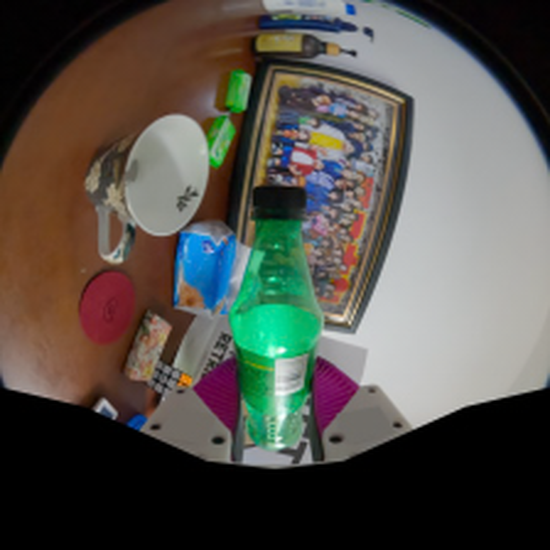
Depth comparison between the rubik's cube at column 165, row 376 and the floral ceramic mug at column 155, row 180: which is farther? the rubik's cube
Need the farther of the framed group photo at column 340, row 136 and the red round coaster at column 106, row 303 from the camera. the framed group photo
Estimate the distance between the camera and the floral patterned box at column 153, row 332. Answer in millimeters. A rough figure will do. 260 mm
